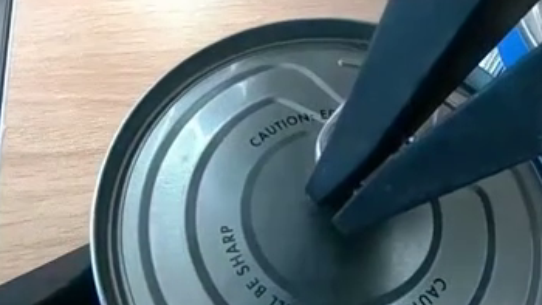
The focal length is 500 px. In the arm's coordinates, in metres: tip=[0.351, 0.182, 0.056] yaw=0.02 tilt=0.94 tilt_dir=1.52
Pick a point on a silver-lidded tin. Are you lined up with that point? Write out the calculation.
Silver-lidded tin: at (343, 268)
Spot straight below the gripper: (330, 250)
Error right in the picture ≈ -0.002 m
Error up in the picture ≈ -0.013 m
Picture right, in the arm's axes = (cos(yaw), sin(yaw)) = (cos(0.02), sin(0.02)) = (1.000, 0.020)
Picture up, in the arm's axes = (-sin(yaw), cos(yaw)) = (-0.020, 1.000)
Move = error right × picture right + error up × picture up = -0.002 × (1.000, 0.020) + (-0.013) × (-0.020, 1.000) = (-0.002, -0.013) m
New position = tip + move = (0.351, 0.182) + (-0.002, -0.013) = (0.349, 0.169) m
Distance to move = √((-0.002)² + (-0.013)²) = 0.013 m
Lined up (within 0.02 m)? 0.013 < 0.02, so yes
